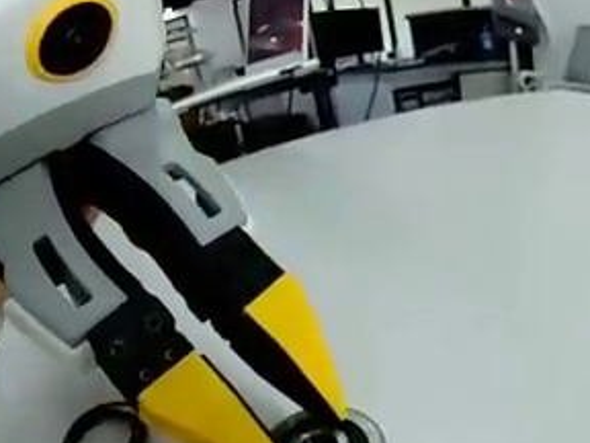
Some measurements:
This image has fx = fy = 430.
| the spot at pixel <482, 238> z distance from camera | 0.263 meters |
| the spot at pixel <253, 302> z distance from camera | 0.125 meters |
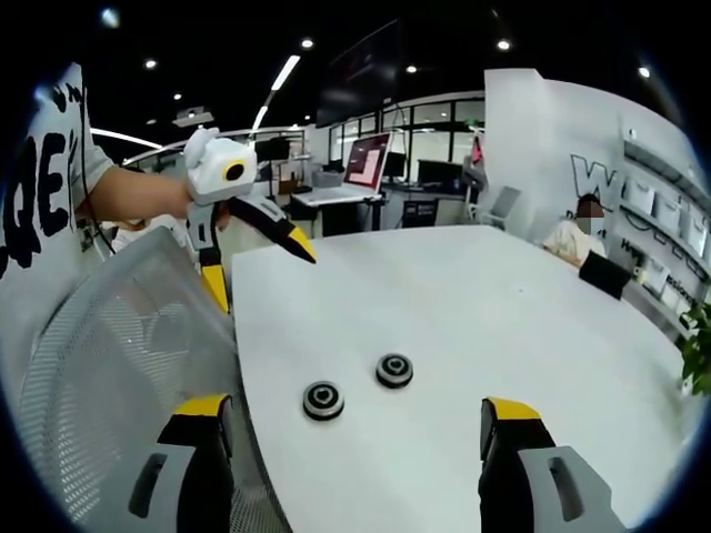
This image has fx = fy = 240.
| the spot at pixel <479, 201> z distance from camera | 2.114 meters |
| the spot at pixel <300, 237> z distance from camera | 0.271 meters |
